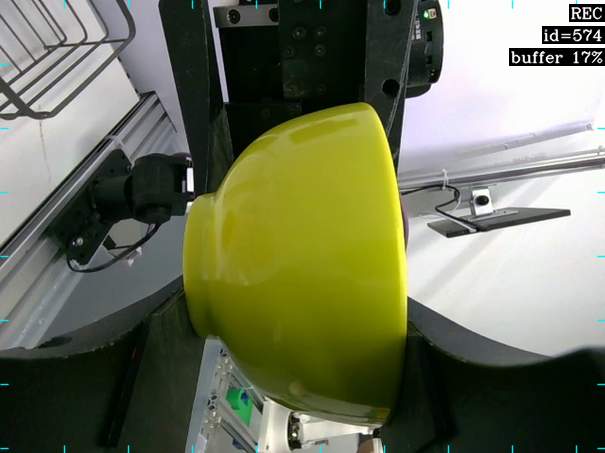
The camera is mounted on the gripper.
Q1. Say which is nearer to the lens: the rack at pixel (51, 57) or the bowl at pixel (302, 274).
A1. The bowl

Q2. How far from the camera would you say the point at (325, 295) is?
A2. 0.088 m

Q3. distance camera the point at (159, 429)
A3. 0.093 m

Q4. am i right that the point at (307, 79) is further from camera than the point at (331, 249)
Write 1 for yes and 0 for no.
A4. 1

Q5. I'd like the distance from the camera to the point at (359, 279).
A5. 0.087 m

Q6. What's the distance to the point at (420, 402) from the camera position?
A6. 0.075 m

